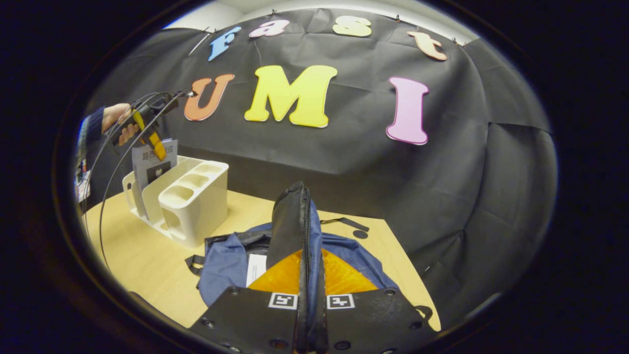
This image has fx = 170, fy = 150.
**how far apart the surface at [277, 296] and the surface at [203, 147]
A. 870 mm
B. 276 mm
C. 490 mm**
A

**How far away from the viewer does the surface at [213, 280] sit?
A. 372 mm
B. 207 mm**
B

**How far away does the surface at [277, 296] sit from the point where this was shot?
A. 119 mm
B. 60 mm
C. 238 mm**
B

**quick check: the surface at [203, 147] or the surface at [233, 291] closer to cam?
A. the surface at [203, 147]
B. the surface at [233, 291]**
B

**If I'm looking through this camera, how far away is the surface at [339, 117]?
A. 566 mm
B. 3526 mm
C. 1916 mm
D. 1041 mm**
A

